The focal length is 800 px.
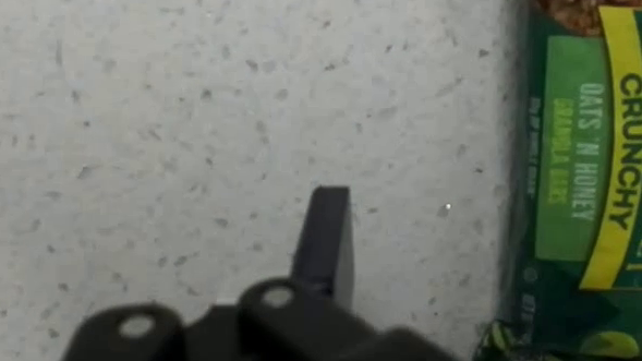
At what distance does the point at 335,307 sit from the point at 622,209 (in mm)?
95

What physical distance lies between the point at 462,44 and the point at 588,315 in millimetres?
73

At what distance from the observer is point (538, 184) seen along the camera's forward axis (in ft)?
0.586

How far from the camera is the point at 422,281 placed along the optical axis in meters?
0.213

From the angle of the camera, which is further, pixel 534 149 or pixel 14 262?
pixel 14 262

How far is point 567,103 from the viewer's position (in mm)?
172

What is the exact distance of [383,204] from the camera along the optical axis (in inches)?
8.21

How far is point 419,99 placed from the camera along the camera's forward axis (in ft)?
0.658

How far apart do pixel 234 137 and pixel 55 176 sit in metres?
0.048

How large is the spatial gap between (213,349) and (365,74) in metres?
0.103

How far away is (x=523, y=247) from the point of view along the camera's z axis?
185 millimetres

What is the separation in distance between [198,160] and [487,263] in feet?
0.263

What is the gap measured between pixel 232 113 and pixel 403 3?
52 mm

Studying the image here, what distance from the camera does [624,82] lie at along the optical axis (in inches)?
6.68

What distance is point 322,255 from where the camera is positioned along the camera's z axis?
130 millimetres

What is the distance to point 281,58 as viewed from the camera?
0.202 meters

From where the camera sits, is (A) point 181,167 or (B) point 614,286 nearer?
(B) point 614,286

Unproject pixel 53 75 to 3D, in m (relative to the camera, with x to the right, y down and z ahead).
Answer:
(-0.067, -0.027, 0.209)

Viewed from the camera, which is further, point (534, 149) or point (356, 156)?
point (356, 156)

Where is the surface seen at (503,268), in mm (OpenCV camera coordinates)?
(49, 24, 210)

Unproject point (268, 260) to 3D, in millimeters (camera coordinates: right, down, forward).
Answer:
(-13, 21, 216)
